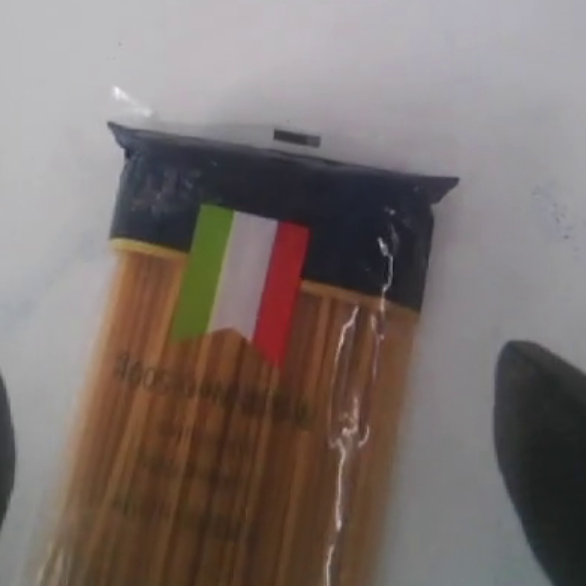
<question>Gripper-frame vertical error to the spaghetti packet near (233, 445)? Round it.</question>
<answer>Move the gripper 4 centimeters down.</answer>
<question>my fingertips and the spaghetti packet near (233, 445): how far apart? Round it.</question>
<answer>The spaghetti packet near (233, 445) is 6 centimeters away.</answer>
